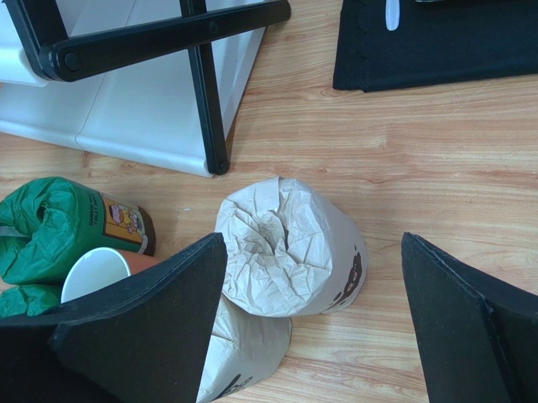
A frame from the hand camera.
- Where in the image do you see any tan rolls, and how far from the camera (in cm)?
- column 287, row 248, 26.6cm
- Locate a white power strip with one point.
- no white power strip in view
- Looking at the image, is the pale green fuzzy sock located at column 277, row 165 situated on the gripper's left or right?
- pale green fuzzy sock not visible
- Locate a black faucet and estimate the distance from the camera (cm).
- no black faucet in view
